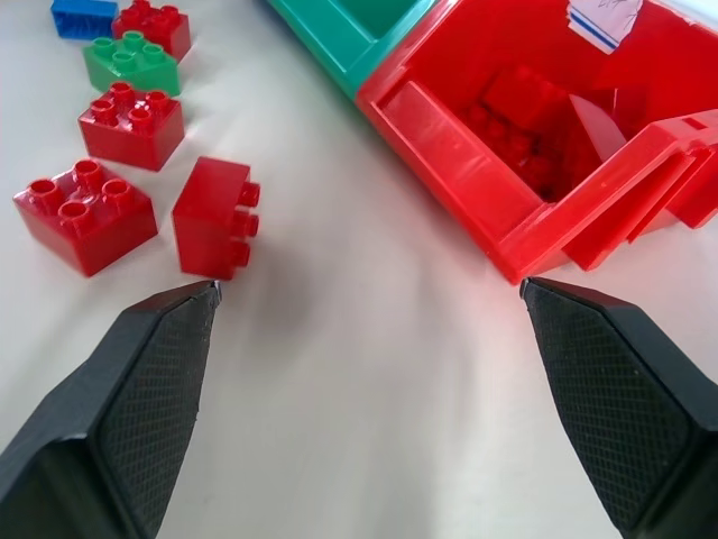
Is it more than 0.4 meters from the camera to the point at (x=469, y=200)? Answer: no
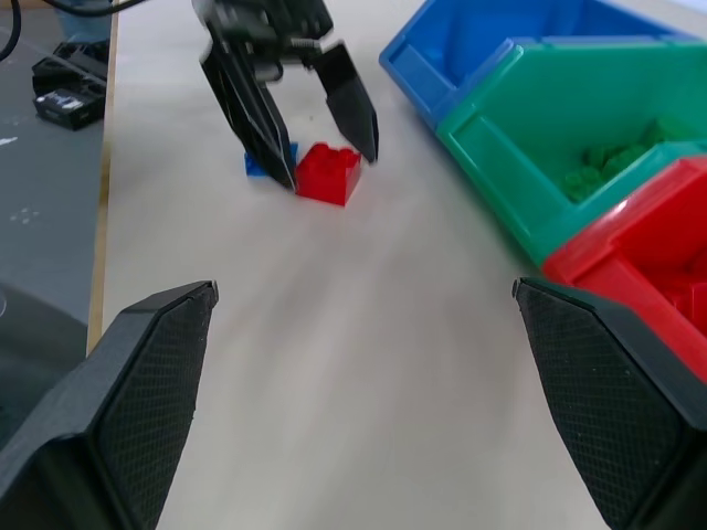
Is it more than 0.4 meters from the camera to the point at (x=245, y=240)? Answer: no
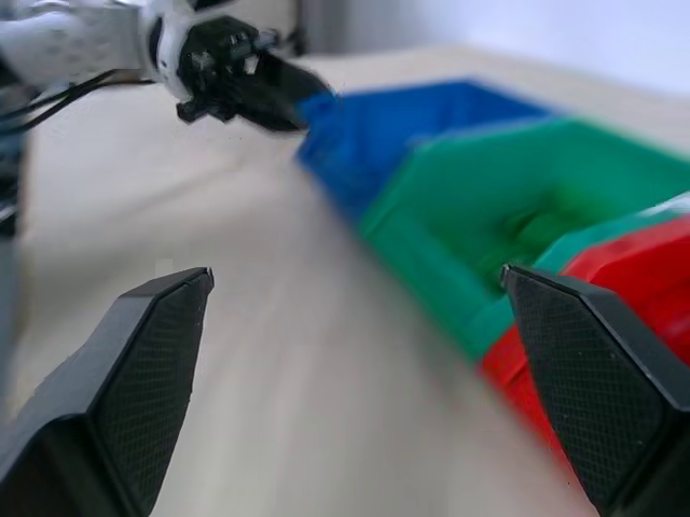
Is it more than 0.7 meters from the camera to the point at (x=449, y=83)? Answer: no
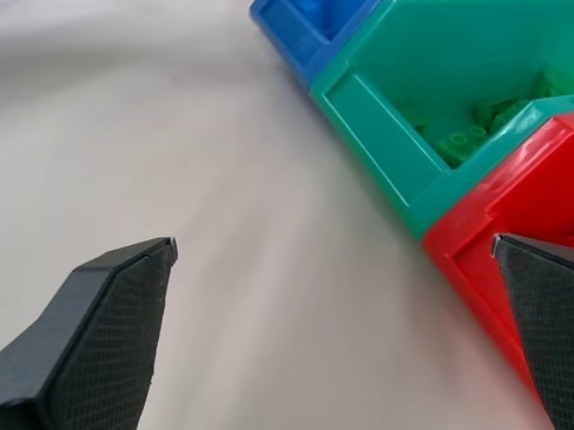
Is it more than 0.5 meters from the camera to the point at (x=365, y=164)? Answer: no
